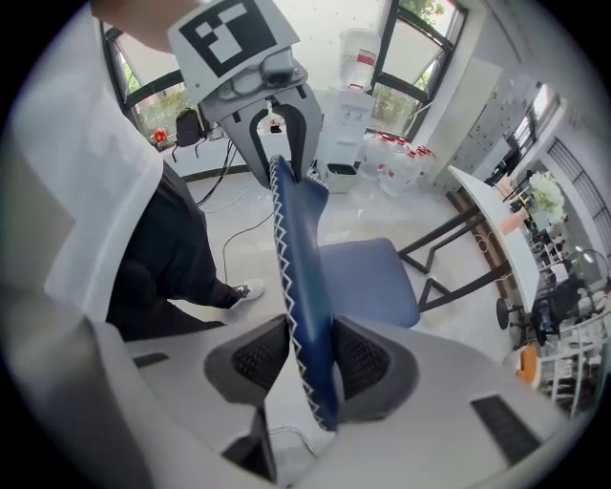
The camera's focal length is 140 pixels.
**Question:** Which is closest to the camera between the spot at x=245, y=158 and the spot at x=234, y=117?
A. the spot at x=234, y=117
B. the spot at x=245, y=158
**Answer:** A

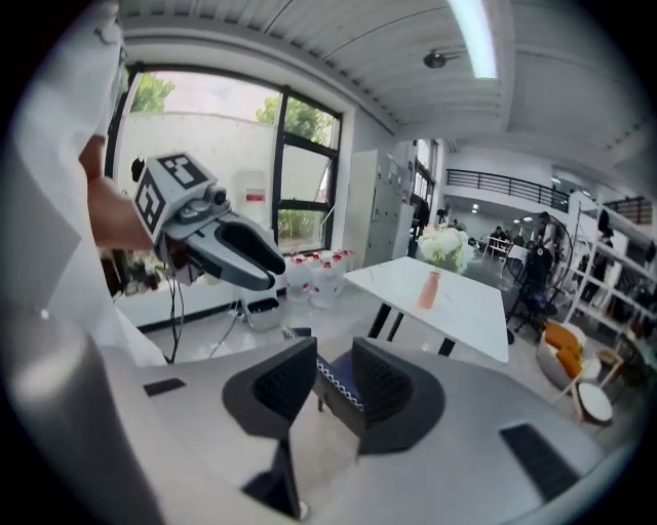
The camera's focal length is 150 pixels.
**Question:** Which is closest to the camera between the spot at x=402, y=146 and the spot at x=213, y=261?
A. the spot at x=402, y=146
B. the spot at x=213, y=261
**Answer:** B

